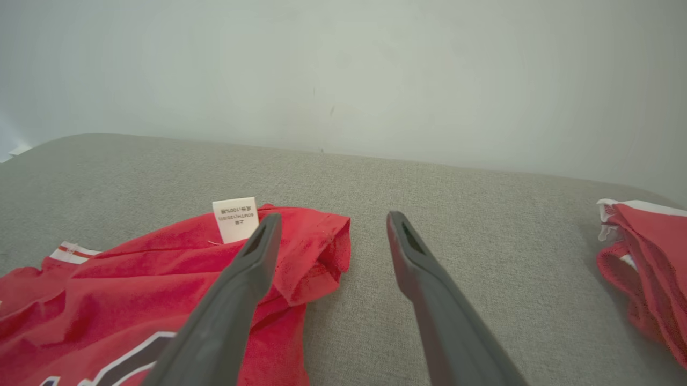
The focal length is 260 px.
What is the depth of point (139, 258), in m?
0.17
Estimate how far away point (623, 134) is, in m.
0.41
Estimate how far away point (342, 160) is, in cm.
37.7
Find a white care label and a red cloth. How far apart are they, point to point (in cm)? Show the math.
White care label: at (234, 210), depth ≈ 16.3 cm
Red cloth: at (96, 312), depth ≈ 14.8 cm
Gap across the image ≈ 9.8 cm
Depth gap = 16.3 - 14.8 = 1.5 cm
Total distance = sqrt(gap across the image^2 + depth gap^2) = sqrt(9.8^2 + 1.5^2) = 9.9 cm
